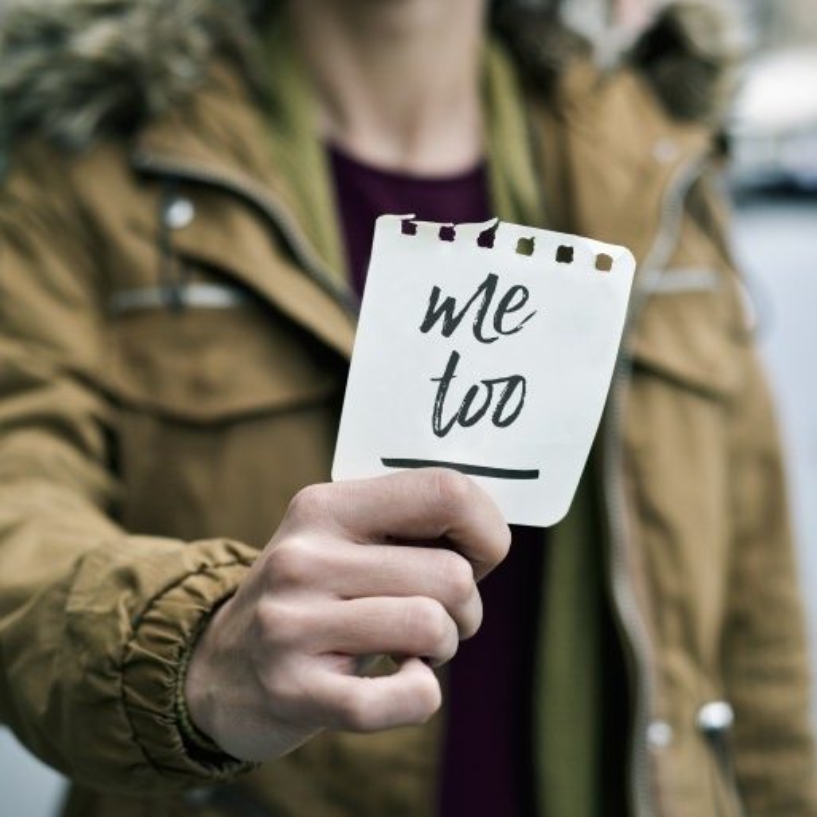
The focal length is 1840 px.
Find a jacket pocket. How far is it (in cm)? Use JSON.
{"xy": [217, 414], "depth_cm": 99.4}
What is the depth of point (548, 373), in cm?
72.6
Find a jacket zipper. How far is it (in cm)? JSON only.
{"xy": [263, 207], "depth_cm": 101.1}
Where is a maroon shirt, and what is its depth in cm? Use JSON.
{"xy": [512, 588], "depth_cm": 102.9}
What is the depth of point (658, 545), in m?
1.05
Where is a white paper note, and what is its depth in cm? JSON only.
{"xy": [486, 359], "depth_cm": 72.1}
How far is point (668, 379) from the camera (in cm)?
107.5
